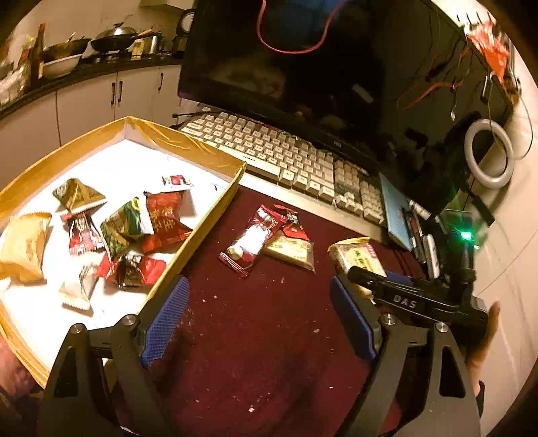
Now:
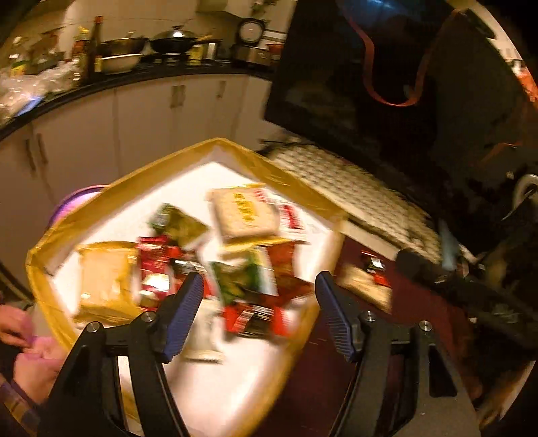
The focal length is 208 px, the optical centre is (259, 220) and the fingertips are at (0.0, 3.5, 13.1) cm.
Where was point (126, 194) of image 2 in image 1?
[43, 175]
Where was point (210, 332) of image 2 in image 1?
[84, 280]
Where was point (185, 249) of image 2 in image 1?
[77, 211]
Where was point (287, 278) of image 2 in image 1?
[165, 220]
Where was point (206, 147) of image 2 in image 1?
[116, 126]
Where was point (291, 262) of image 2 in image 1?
[173, 207]
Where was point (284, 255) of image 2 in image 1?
[167, 201]
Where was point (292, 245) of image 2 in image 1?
[179, 194]
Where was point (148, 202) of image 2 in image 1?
[61, 181]
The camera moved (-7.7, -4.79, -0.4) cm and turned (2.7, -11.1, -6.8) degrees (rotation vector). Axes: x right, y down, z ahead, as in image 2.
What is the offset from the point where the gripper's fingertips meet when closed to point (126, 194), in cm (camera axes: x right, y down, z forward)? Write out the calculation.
In image 1: (43, 175)
Lens distortion: too large to triangulate
Depth ~ 20.2 cm
Right of the camera ~ -15.3 cm
Down from the camera ~ -3.1 cm
Offset = (right, down, depth) - fingertips = (-15.3, -3.1, 20.2) - (0.0, 3.5, 13.1) = (-15.3, -6.6, 7.1) cm
If I closed now, would that point be between the fingertips? no
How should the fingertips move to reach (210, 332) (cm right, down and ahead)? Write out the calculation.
In image 1: (84, 280)
Lens distortion: too large to triangulate
Depth ~ 13.9 cm
Right of the camera ~ -3.8 cm
Down from the camera ~ 8.5 cm
Offset = (right, down, depth) - fingertips = (-3.8, 8.5, 13.9) - (0.0, 3.5, 13.1) = (-3.8, 5.0, 0.8) cm
If I closed now, would that point be between the fingertips? no
